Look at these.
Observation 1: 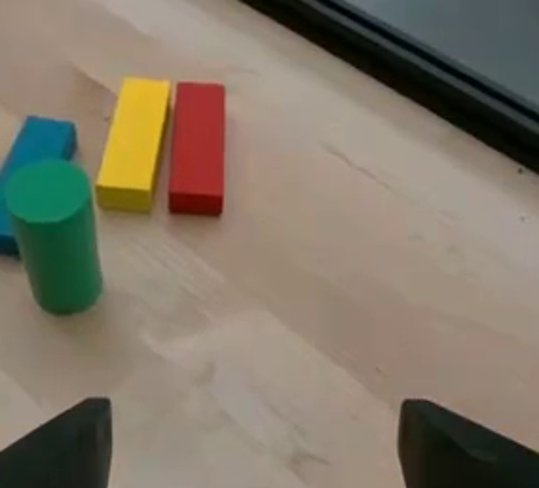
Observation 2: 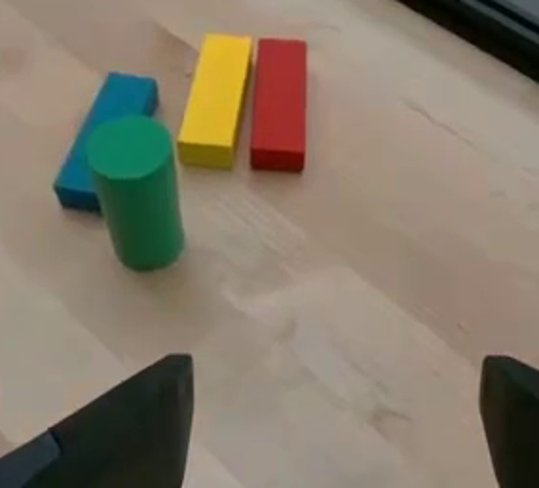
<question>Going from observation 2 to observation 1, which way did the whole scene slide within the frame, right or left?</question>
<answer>left</answer>
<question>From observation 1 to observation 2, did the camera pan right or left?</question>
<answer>left</answer>
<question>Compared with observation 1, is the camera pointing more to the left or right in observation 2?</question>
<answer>left</answer>
